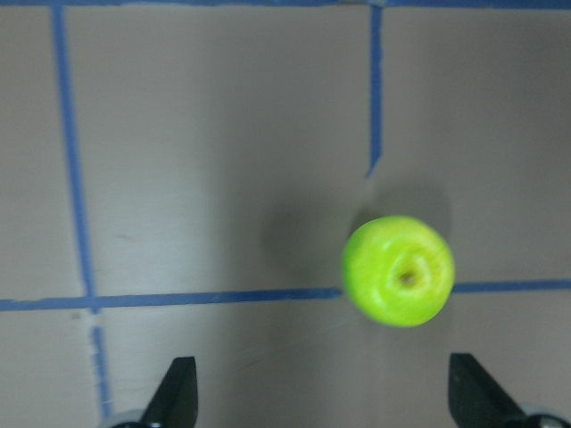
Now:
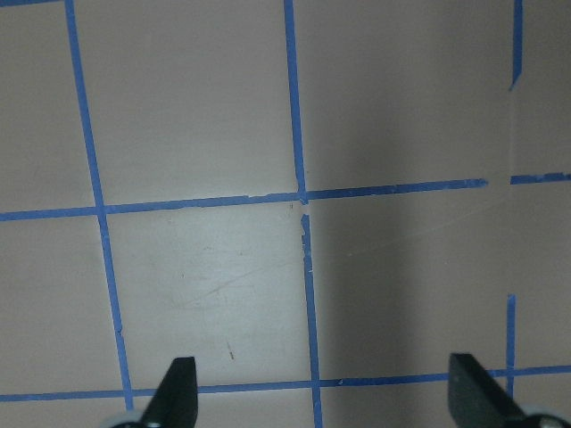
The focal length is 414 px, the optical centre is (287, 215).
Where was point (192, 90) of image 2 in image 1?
out of view
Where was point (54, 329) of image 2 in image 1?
out of view
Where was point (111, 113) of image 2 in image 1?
out of view
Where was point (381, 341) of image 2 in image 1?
out of view
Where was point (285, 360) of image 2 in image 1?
out of view
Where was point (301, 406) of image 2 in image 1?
out of view
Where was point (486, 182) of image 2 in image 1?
hidden
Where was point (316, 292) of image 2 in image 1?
hidden
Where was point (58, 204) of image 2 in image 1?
out of view
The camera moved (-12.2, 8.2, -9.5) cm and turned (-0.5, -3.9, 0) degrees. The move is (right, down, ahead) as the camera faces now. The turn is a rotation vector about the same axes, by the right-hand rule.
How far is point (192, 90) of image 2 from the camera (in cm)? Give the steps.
Match in image 1: out of view, so can't triangulate
Depth by eye: about 45.8 cm
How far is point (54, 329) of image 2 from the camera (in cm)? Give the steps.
Match in image 1: out of view, so can't triangulate
Depth by eye: about 51.4 cm
